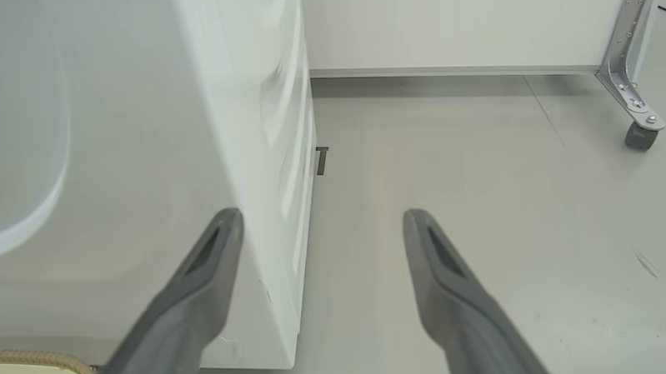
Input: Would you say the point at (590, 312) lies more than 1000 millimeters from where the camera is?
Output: No
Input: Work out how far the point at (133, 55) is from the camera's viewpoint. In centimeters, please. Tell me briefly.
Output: Along the camera's viewing axis, the point at (133, 55) is 18.3 centimeters out.
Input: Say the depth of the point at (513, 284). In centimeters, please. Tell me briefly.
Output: The range from the camera to the point at (513, 284) is 53.9 centimeters.
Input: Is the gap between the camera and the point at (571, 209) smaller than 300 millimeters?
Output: No
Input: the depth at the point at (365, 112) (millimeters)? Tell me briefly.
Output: The distance between the lens and the point at (365, 112) is 827 millimeters.
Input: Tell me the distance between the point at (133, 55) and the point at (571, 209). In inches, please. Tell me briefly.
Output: The straight-line distance between the point at (133, 55) and the point at (571, 209) is 25.2 inches.
